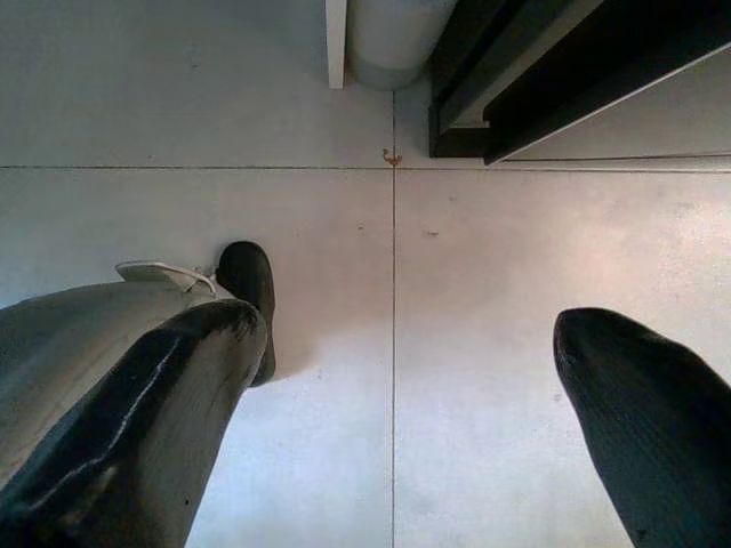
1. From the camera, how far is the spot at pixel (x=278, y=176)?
In this image, the depth of the spot at pixel (x=278, y=176) is roughly 630 millimetres.
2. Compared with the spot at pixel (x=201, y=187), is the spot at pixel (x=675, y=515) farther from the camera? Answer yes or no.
no
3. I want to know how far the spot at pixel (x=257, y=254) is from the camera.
The image puts the spot at pixel (x=257, y=254) at a depth of 613 millimetres.
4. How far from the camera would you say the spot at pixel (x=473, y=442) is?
The camera sees the spot at pixel (x=473, y=442) at a depth of 684 millimetres.
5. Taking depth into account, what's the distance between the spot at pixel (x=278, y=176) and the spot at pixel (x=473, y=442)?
From the spot at pixel (x=278, y=176) to the spot at pixel (x=473, y=442) it is 481 millimetres.
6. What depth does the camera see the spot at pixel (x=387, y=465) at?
In camera coordinates, the spot at pixel (x=387, y=465) has a depth of 682 millimetres.
